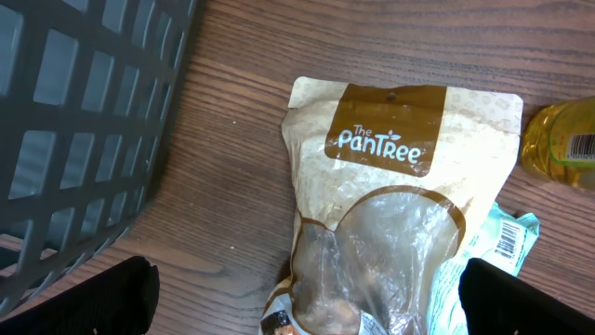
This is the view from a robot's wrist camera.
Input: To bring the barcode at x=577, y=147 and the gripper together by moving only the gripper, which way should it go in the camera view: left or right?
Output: Right.
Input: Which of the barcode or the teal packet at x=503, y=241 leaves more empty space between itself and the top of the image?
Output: The teal packet.
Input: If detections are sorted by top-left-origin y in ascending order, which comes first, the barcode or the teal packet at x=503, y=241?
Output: The barcode.
